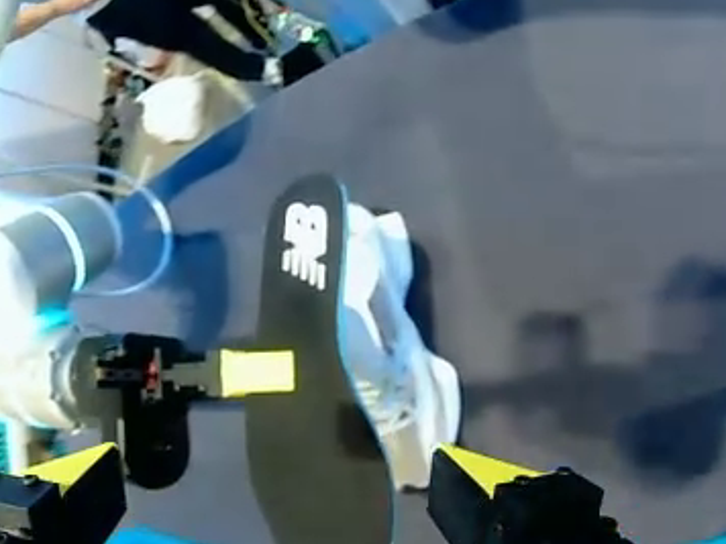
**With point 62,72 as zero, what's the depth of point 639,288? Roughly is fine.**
Estimated -166 centimeters.

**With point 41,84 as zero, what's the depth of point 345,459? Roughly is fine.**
Estimated -165 centimeters.

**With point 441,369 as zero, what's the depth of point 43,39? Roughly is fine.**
Estimated 146 centimeters.

